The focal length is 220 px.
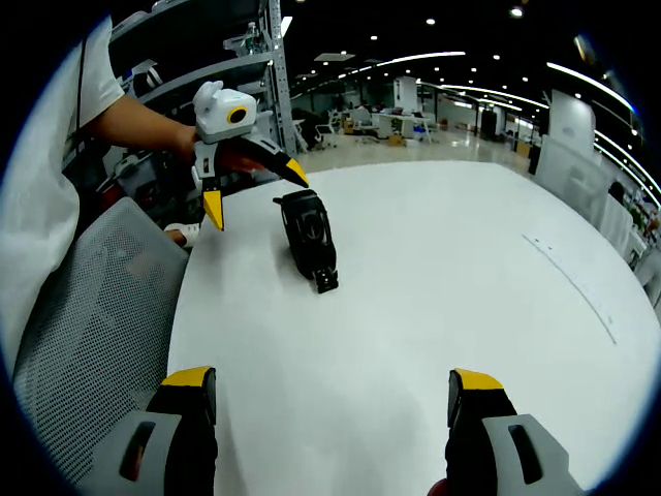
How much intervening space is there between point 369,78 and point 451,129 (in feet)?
8.27

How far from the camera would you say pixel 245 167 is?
29.1 cm

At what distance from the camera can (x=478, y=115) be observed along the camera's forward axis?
374.1 centimetres

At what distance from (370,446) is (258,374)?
11.1 centimetres

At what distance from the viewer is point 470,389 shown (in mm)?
71

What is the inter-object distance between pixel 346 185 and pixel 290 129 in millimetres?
657

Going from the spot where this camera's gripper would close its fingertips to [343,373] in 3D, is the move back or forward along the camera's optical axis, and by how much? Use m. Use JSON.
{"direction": "forward", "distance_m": 0.038}

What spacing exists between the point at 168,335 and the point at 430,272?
34.1 centimetres

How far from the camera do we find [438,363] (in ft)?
0.52

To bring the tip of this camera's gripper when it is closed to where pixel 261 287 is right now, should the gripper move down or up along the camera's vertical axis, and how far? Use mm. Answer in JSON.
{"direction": "up", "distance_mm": 31}

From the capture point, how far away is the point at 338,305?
0.718 feet

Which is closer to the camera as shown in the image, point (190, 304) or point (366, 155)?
point (190, 304)

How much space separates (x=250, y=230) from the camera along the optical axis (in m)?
0.35

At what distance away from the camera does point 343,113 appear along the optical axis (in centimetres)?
438.0

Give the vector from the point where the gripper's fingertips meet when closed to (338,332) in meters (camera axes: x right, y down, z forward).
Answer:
(0.000, 0.004, 0.070)

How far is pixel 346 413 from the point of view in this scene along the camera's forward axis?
0.14 m

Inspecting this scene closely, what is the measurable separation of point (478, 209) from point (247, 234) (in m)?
0.43

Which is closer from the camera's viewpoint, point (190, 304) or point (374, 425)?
point (374, 425)

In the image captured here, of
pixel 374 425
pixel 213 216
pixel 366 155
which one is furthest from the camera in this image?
pixel 366 155

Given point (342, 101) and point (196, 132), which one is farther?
point (342, 101)

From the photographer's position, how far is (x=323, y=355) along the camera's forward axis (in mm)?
178

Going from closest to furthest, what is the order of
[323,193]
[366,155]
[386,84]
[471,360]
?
[471,360] → [323,193] → [366,155] → [386,84]

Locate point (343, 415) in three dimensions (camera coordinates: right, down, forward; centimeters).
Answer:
(0.8, 11.7, 13.6)

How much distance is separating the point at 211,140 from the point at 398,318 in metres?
0.31

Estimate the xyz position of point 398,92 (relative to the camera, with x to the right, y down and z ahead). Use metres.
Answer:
(1.663, -4.340, 4.208)

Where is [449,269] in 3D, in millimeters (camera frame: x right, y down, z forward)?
(142, 9, 240)

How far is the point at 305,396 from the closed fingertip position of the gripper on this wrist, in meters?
0.06
